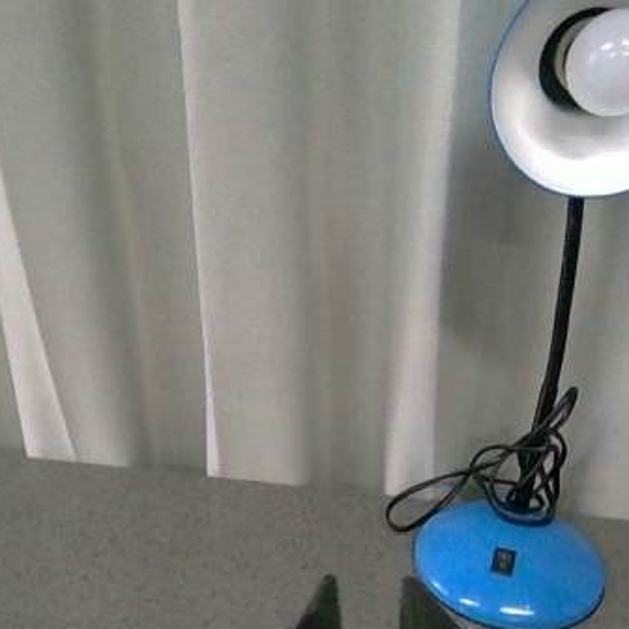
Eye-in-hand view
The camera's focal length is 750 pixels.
- teleop check: sideways distance from claw to the frosted white bulb? Say it as you would aloud.
- six inches right
- Find the gripper-frame vertical offset from the pointing axis to the frosted white bulb. Say it as you would aloud.
- two inches up
- Would a 7 inches advance of the TCP along its approach vector fall short of the frosted white bulb?
- yes
